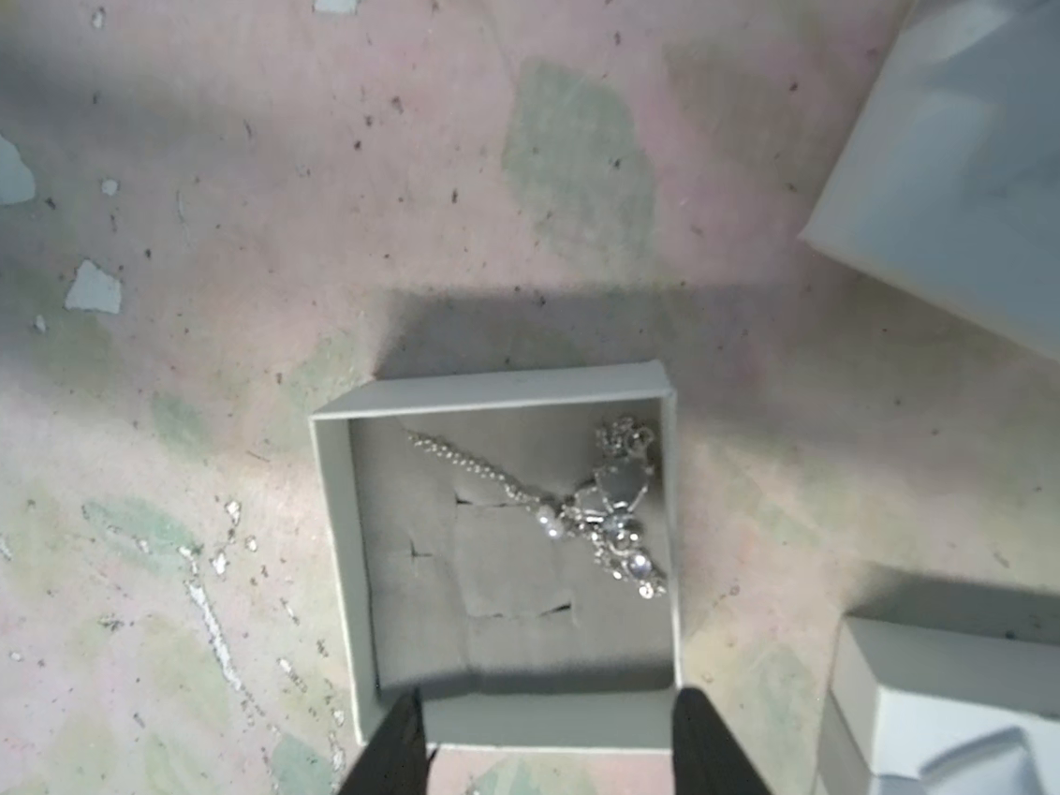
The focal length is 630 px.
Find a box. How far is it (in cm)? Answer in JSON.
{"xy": [486, 614], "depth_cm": 15.8}
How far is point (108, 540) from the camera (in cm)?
17.6
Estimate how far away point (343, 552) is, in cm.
15.0
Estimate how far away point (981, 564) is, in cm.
14.5
